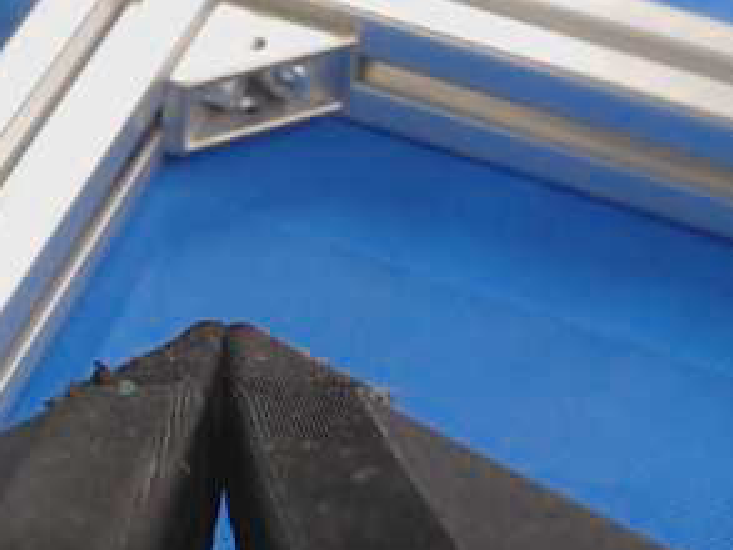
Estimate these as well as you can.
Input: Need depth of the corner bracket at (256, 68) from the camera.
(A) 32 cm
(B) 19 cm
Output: (A)
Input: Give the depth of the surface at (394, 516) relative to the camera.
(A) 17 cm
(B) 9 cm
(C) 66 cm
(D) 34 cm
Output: (B)
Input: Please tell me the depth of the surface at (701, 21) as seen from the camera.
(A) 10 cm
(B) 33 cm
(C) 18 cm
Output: (B)
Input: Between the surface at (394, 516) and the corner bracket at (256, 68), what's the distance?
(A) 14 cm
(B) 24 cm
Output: (B)
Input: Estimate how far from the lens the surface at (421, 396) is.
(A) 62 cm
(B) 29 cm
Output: (B)
